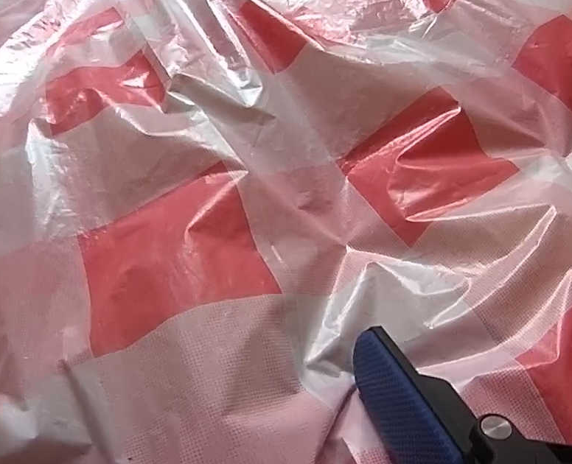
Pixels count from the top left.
Operator: Tell me the distance between the camera and the surface at (40, 286). I need it in centimeters. Round it. Spell it out.
Robot: thirteen centimetres
Operator: What's nearer the camera in this picture, the surface at (189, 230) or the surface at (322, 144)?
Robot: the surface at (189, 230)
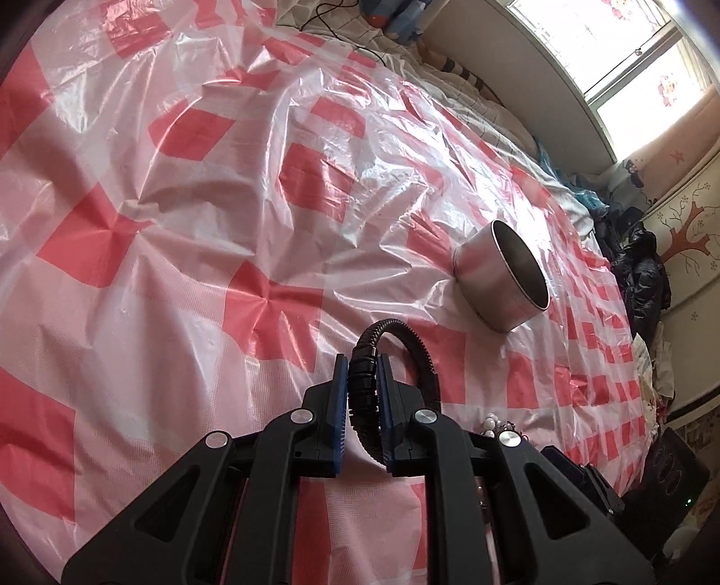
Operator: Tell me the distance between the camera and the surface at (440, 372). I need it in centimeters. Round it. Spell it out.
Robot: seventeen centimetres
Operator: What's nearer the camera in this picture, the surface at (452, 145) or the surface at (499, 162)?
Robot: the surface at (452, 145)
